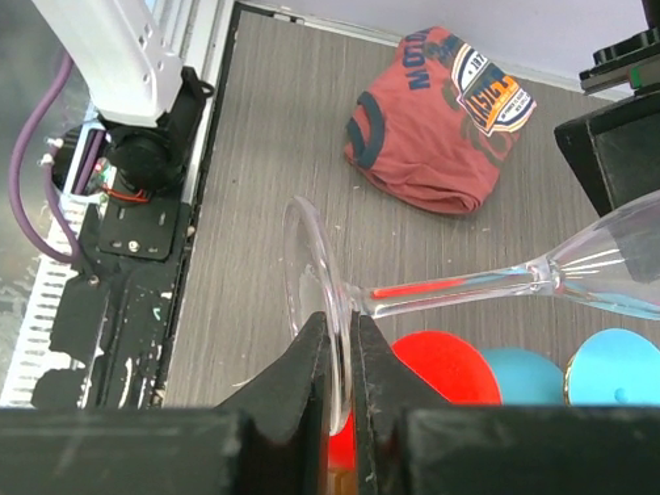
[INFO] range to the crumpled red printed T-shirt near [441, 126] (centimetres): 60.4
[INFO] farther one between the surface at [454, 377] and the surface at [568, 231]: surface at [568, 231]
[INFO] the surface at [596, 387] range from camera (centimetres): 28.0
[INFO] proximity winner the surface at [274, 129] vs the surface at [553, 423]: surface at [553, 423]
[INFO] camera-to-surface at [43, 91] distance (centimetres): 57.4
[INFO] viewer distance to the surface at [492, 76] (centimetres): 66.9
